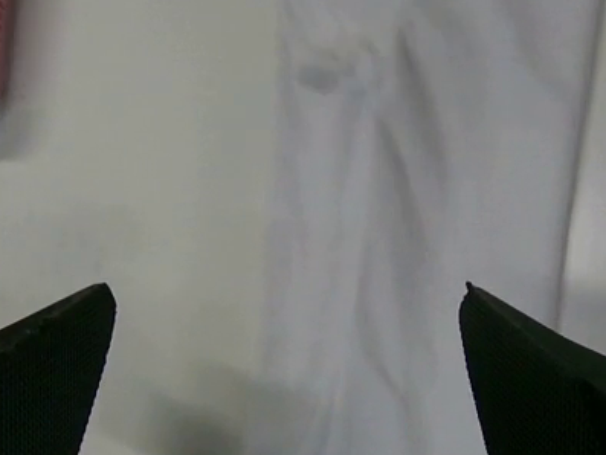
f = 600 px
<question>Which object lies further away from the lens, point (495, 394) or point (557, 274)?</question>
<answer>Point (557, 274)</answer>
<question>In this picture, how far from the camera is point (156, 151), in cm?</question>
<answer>Around 46.0 cm</answer>
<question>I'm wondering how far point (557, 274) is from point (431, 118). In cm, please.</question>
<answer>Around 10.9 cm</answer>
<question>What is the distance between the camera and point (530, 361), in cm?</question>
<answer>Around 10.1 cm</answer>
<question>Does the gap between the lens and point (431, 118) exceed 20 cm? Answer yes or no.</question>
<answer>Yes</answer>
